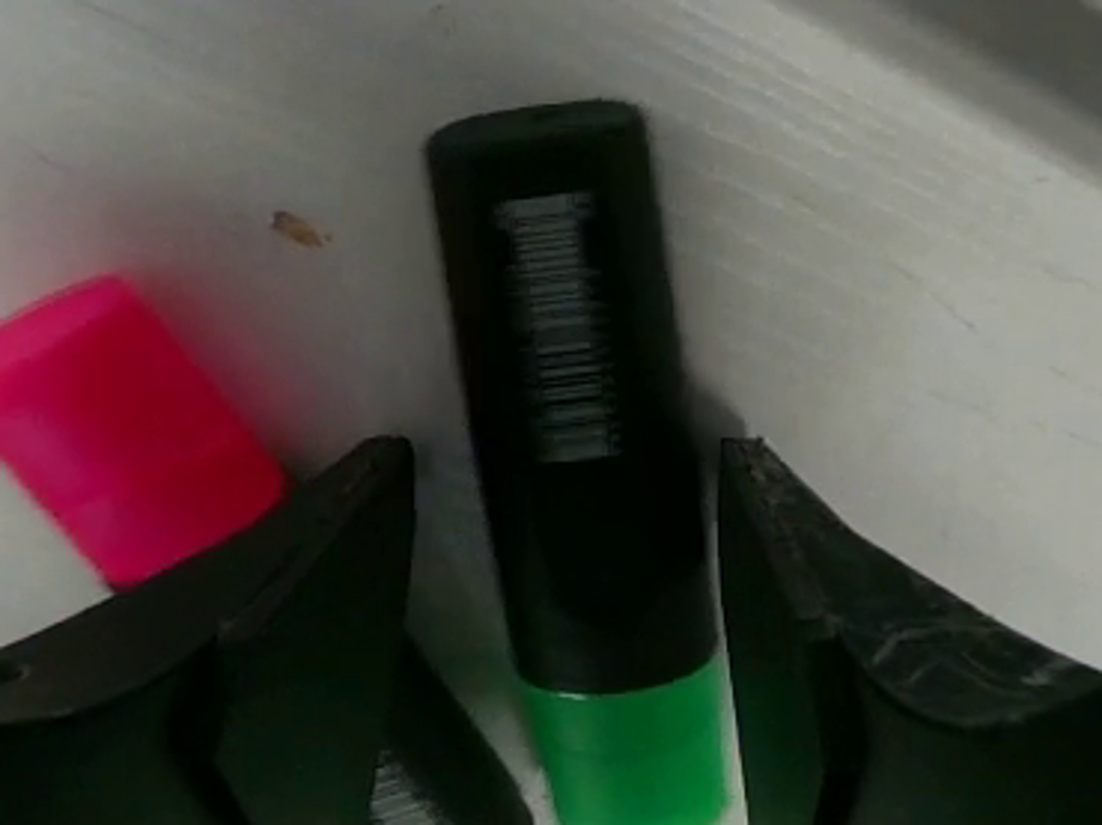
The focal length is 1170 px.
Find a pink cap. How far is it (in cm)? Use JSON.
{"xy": [78, 391], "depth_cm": 12.9}
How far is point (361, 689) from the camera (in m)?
0.123
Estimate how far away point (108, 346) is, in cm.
13.0
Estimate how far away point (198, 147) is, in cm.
13.0
